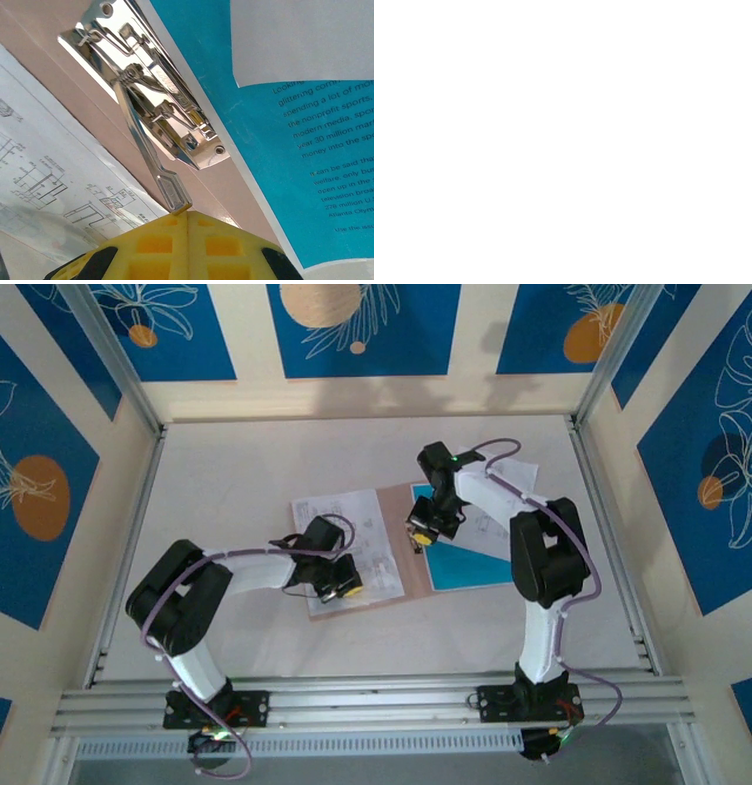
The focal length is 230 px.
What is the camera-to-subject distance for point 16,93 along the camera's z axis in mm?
142

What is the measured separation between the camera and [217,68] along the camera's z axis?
0.331ft

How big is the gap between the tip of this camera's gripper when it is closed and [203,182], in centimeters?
5.4

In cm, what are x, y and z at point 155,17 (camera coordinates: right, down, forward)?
(-1.2, -5.1, 9.4)

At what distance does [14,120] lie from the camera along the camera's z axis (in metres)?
0.157

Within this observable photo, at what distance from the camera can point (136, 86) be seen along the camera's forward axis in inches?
4.45

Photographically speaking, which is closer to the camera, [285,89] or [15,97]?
[285,89]

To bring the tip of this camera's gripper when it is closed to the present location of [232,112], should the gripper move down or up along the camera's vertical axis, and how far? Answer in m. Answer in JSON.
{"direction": "up", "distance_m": 0.047}

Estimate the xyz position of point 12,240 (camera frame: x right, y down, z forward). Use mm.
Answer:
(-220, 128, 290)

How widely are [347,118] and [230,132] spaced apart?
0.170 feet

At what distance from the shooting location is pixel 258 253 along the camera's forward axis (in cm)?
6.0

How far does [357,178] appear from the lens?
4.57 inches

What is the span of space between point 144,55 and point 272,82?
0.191 feet

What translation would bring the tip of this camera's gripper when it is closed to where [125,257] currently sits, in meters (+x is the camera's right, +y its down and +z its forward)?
(-0.017, -0.003, -0.035)

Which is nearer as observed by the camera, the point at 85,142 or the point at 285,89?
the point at 285,89

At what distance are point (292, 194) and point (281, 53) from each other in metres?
0.081

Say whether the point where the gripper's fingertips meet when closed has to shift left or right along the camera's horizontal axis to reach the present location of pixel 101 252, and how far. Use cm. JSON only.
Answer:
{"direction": "left", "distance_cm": 2.4}

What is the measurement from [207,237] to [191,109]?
0.064 m

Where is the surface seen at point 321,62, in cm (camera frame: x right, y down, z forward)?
(5.5, -3.1, 9.2)

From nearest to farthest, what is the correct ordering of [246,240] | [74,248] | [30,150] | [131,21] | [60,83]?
[246,240], [131,21], [60,83], [30,150], [74,248]

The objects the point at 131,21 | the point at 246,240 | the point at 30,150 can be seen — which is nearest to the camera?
the point at 246,240

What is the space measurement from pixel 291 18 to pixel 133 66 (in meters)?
0.069

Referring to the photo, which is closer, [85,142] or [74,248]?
[85,142]

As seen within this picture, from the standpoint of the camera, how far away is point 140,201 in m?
0.174

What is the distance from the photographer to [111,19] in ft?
0.325

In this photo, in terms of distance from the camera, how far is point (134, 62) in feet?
0.350

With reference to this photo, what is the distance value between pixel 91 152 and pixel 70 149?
17mm
